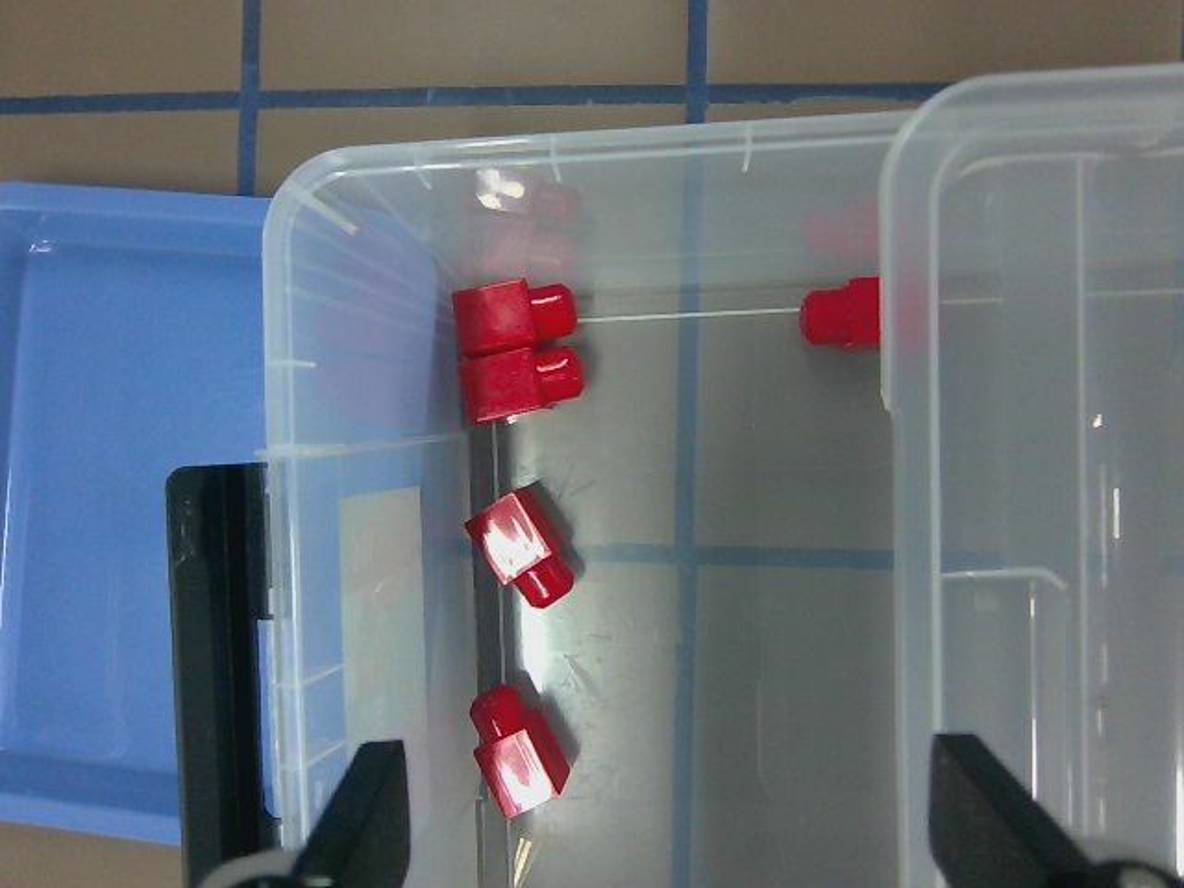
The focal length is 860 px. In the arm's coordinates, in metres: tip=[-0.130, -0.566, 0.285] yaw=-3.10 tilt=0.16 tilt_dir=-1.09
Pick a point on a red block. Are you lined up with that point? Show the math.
Red block: at (524, 766)
Where the gripper would land: (663, 574)
Gap right in the picture ≈ -0.069 m
Gap up in the picture ≈ -0.088 m
Picture right, in the arm's axes = (cos(yaw), sin(yaw)) = (cos(-3.10), sin(-3.10)) = (-0.999, -0.042)
Picture up, in the arm's axes = (-sin(yaw), cos(yaw)) = (0.042, -0.999)
Move = gap right × picture right + gap up × picture up = -0.069 × (-0.999, -0.042) + (-0.088) × (0.042, -0.999) = (0.065, 0.091) m
New position = tip + move = (-0.130, -0.566) + (0.065, 0.091) = (-0.065, -0.475) m
Distance to move = √(0.065² + 0.091²) = 0.112 m
Lined up (within 0.02 m)? 0.112 ≥ 0.02, so no
